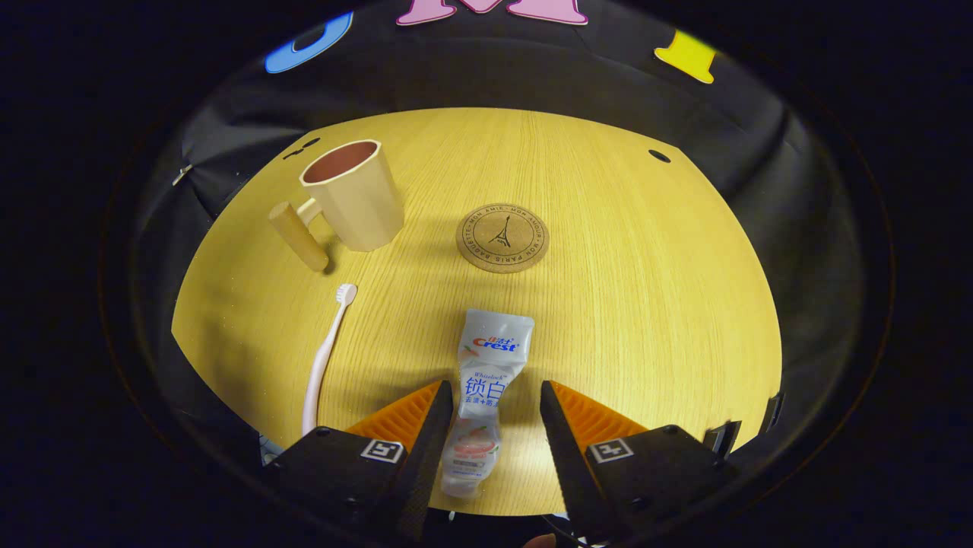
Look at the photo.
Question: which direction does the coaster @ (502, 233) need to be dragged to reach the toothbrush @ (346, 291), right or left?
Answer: Left

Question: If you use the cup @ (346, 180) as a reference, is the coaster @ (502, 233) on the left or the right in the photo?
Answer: Right

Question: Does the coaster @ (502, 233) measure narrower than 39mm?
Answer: No

